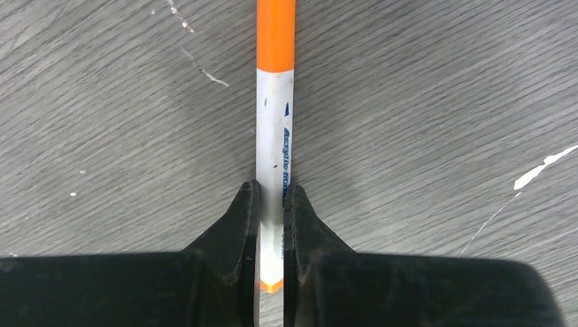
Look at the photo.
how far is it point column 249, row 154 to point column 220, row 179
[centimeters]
roughly 1.6 cm
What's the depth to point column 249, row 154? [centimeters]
roughly 14.6 cm
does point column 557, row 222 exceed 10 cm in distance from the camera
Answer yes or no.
yes
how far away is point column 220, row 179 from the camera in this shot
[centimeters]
roughly 15.0 cm
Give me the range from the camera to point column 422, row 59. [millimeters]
roughly 132 mm
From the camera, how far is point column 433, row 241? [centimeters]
roughly 16.4 cm
